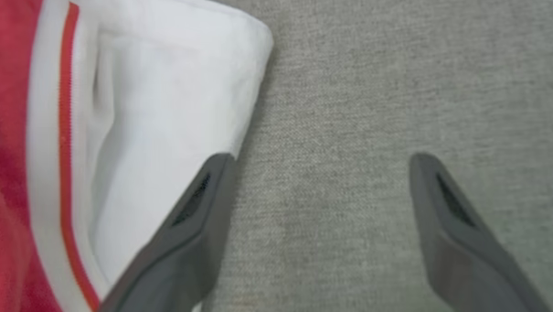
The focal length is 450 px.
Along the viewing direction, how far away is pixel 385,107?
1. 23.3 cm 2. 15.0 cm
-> 2
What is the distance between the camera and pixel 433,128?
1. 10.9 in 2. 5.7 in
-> 2
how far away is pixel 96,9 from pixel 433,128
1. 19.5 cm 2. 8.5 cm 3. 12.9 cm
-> 3
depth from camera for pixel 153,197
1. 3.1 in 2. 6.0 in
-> 2
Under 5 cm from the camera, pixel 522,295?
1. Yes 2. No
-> 2
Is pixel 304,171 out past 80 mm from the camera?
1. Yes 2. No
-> 1
